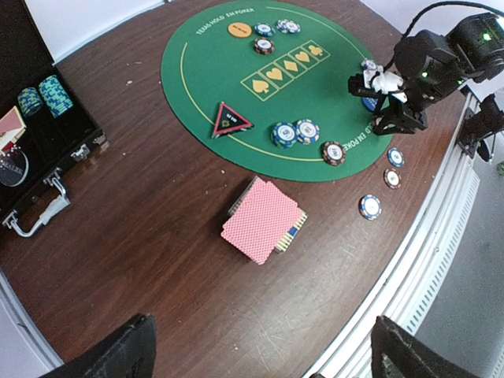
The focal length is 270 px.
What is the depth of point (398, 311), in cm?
36.5
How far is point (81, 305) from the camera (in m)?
0.282
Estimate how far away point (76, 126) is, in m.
0.333
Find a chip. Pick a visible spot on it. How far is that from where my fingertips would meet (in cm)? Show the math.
Where the fingertips would meet: at (261, 334), depth: about 9.3 cm
Chip: at (370, 205), depth: about 40.7 cm
Ahead = object depth - fingertip depth = 40.7 - 9.3 = 31.4 cm
Right of the fingertips: about 18.1 cm
Down from the fingertips: about -4.0 cm
Distance = sqrt(ahead^2 + right^2 + down^2) = sqrt(31.4^2 + 18.1^2 + (-4.0)^2) = 36.5 cm
